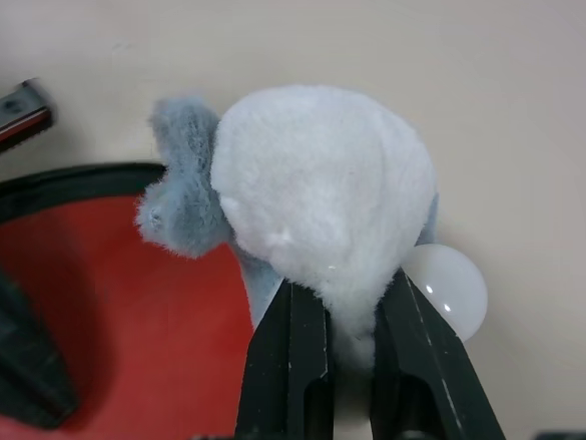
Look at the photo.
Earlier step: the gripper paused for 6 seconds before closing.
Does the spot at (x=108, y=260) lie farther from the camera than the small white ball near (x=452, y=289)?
yes
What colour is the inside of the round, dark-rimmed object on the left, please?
The inside of it is red.
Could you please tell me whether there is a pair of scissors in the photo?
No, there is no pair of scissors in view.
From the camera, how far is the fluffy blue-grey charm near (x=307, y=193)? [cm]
approximately 7.0 centimeters
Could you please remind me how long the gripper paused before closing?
The gripper paused for 6 seconds before closing.
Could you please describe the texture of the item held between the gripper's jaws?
Soft and fluffy
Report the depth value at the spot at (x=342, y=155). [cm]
approximately 7.2 centimeters
